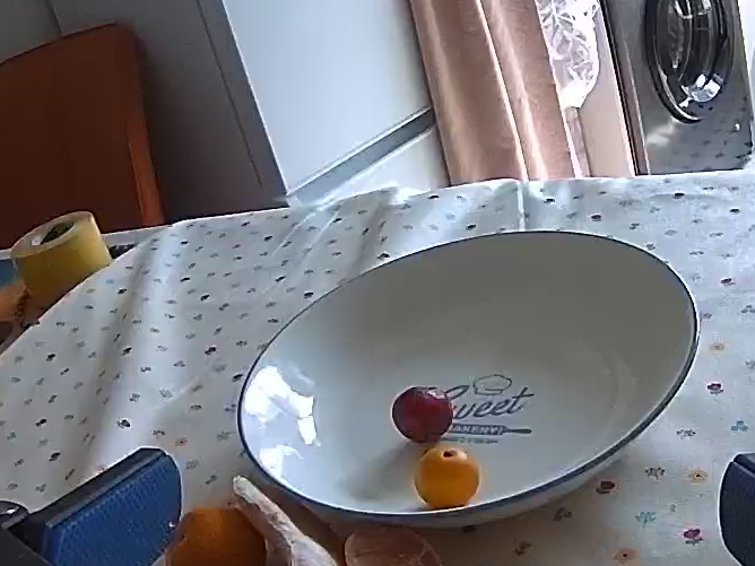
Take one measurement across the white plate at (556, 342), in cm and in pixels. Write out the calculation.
Real size: about 20.1 cm
Edge pixels: (244, 446), (695, 317)
Apparent size = sqrt((695 - 244)^2 + (446 - 317)^2) = 469 px
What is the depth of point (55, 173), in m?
1.244
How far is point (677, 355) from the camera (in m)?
0.336
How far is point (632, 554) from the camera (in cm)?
29.3
